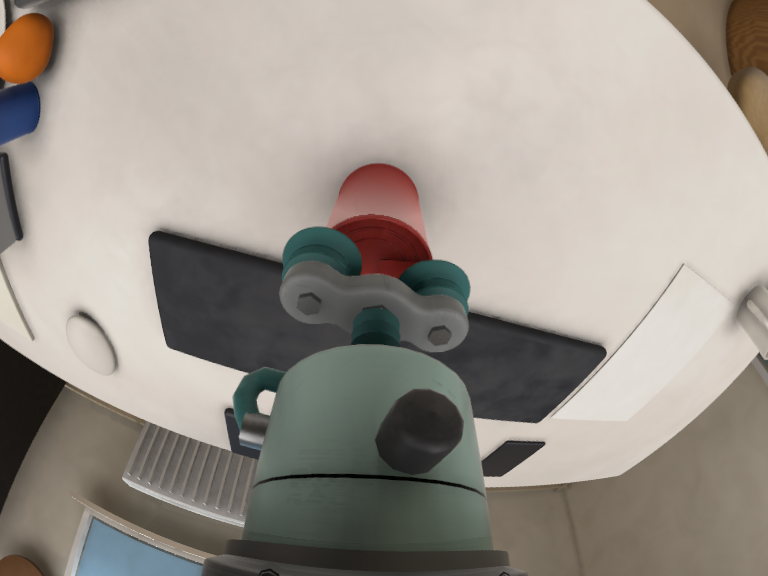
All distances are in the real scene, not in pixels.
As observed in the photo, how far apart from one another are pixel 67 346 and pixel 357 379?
65.0 centimetres

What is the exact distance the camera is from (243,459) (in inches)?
70.46

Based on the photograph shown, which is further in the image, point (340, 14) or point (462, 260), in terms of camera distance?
point (462, 260)

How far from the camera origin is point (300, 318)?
114 mm

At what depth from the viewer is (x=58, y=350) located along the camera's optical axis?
39.0 cm

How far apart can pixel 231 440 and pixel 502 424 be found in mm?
440

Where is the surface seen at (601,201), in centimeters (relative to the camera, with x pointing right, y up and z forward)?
(19.0, 7.6, 23.4)

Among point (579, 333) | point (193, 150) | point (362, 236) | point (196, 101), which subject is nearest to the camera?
point (362, 236)

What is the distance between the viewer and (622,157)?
8.21 inches

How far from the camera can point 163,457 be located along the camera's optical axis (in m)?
1.580

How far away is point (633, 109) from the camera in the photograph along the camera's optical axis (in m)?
0.182

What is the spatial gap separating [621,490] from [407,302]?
325.1 centimetres

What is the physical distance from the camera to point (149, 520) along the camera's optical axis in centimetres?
142.2

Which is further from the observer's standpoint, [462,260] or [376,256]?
[462,260]

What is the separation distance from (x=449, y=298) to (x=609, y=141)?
219mm

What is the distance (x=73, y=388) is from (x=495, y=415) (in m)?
3.122

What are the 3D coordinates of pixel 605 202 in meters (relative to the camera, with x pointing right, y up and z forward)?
(0.195, 0.075, 0.234)

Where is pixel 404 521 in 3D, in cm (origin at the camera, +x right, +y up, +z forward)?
(0.3, -3.4, 3.9)

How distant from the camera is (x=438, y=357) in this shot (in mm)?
321

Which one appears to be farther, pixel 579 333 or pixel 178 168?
pixel 579 333

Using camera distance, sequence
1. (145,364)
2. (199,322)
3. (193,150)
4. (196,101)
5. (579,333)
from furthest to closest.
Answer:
(145,364), (579,333), (199,322), (193,150), (196,101)

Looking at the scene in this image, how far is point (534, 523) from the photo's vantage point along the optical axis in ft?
7.337

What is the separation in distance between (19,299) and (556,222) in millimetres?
812
